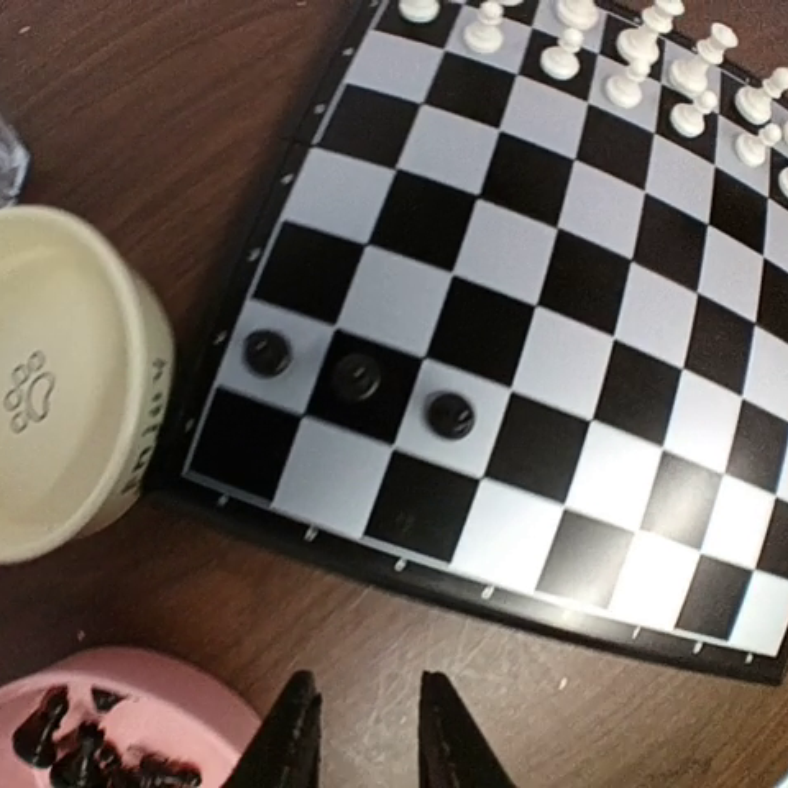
**How far past the fingertips, in the pointing direction, is the white bowl at (9, 414)? Answer in inches. Just the number.**
4.2

**Lateral offset, tool tip to the white bowl at (9, 414)? Answer in inches. Just the number. Use signs: + is right.**
-5.6

